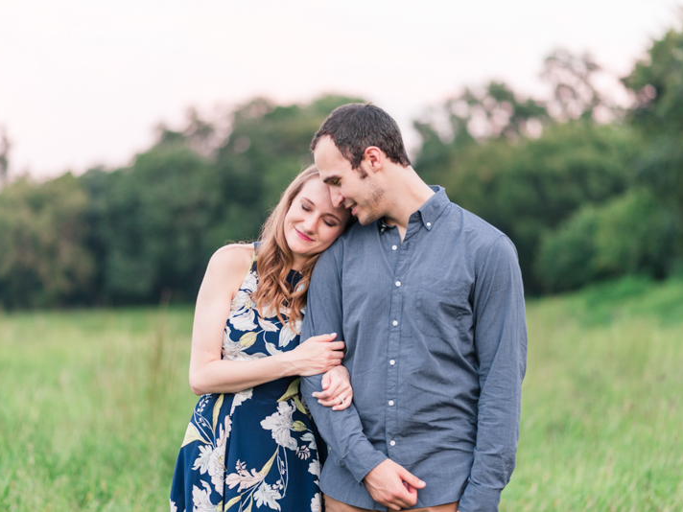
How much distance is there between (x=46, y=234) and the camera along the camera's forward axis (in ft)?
37.0

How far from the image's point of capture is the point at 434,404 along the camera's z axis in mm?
2053

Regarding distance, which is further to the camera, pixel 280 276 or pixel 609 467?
pixel 609 467

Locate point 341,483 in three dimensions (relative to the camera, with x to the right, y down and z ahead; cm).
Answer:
(0, 79, 219)

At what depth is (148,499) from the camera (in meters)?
3.81

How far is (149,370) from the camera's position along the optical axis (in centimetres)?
510

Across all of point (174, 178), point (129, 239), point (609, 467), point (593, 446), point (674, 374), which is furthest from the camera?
point (174, 178)

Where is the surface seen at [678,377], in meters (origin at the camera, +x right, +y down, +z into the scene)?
(3.39, 1.22, 6.42)

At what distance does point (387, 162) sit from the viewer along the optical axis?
7.13ft

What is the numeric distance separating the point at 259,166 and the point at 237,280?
32.6 metres

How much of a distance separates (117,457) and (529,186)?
106 feet

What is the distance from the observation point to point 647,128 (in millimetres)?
19059

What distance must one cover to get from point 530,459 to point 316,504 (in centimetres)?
302

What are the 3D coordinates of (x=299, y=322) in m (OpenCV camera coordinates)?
(-0.16, 0.26, 2.44)

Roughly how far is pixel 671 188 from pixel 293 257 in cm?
1853

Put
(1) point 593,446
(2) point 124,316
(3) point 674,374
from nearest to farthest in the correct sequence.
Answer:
(1) point 593,446
(3) point 674,374
(2) point 124,316

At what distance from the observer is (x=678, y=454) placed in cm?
429

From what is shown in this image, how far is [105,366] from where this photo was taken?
6.38m

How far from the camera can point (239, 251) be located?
2.51 m

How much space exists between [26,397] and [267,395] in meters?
4.59

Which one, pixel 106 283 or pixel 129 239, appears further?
pixel 129 239

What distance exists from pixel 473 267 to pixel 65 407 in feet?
17.0
